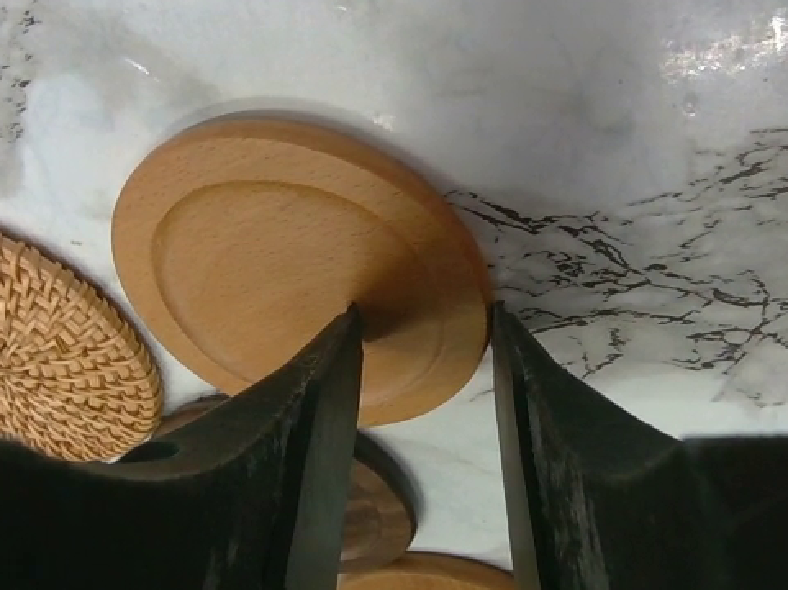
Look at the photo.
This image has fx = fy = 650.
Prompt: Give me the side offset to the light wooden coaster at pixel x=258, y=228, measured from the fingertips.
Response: Left 4 centimetres

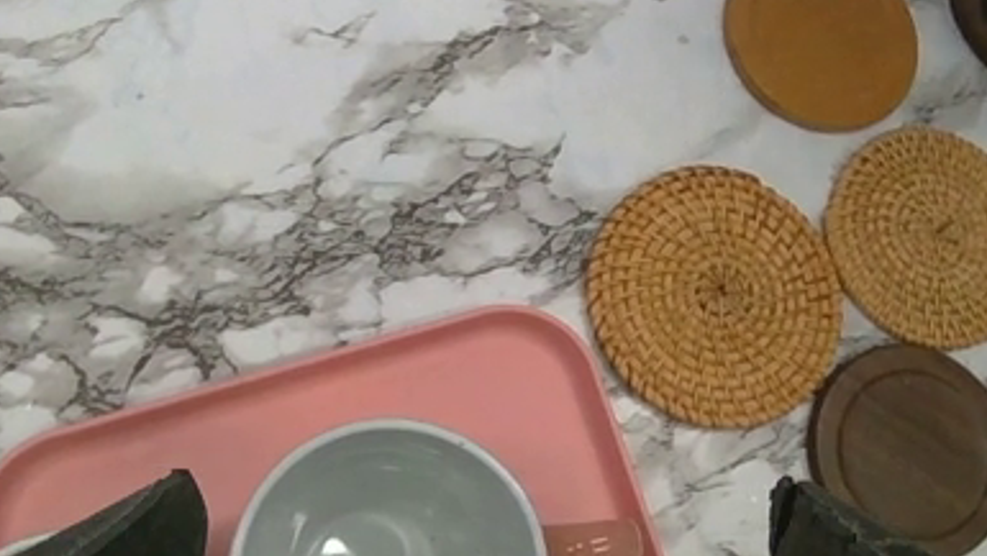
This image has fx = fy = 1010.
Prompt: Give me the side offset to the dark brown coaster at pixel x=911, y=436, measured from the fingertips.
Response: Right 16 centimetres

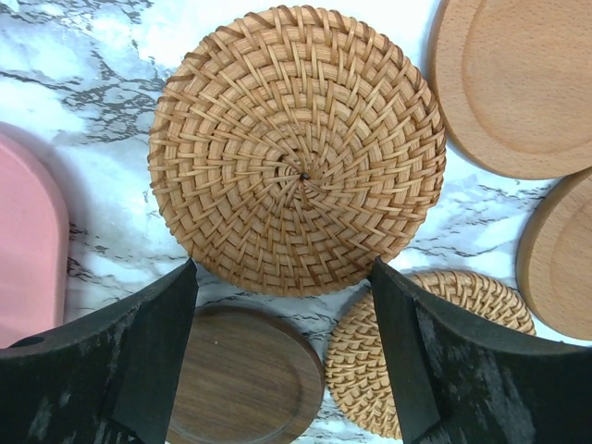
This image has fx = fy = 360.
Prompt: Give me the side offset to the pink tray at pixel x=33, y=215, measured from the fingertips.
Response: Left 10 centimetres

